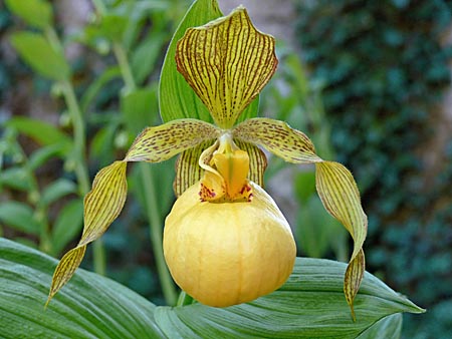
**Set the gripper width for the dark green leaf blade at (40, 55): how wide is it? No need to be exact.**
18 millimetres.

**At what distance from the camera does the dark green leaf blade at (40, 55) appear?
A: 1665 millimetres
B: 921 millimetres
C: 510 millimetres
D: 3009 millimetres**
C

**Depth reading at the green leaf at (41, 131)?
A: 257 millimetres
B: 521 millimetres
C: 127 millimetres**
B

